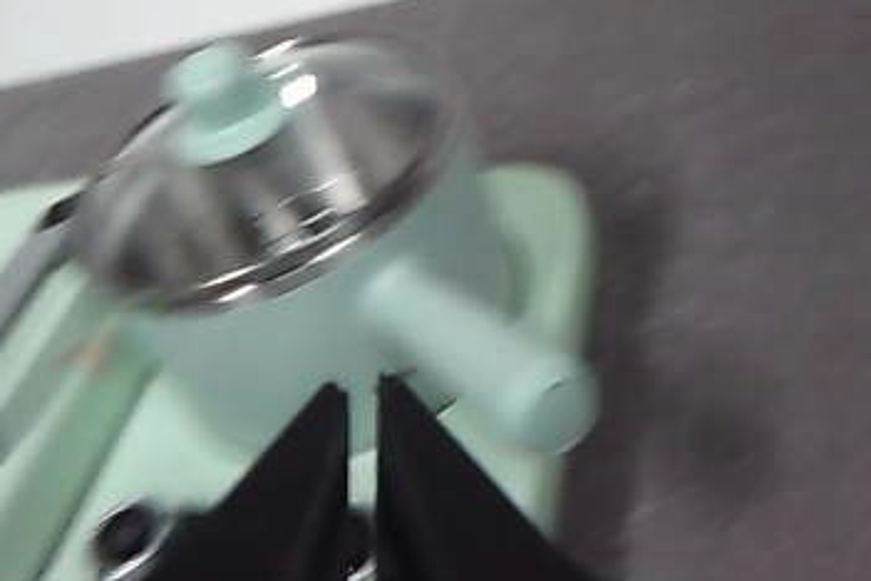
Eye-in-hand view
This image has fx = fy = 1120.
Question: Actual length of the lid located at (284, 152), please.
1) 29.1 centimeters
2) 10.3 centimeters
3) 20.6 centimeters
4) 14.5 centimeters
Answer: 4

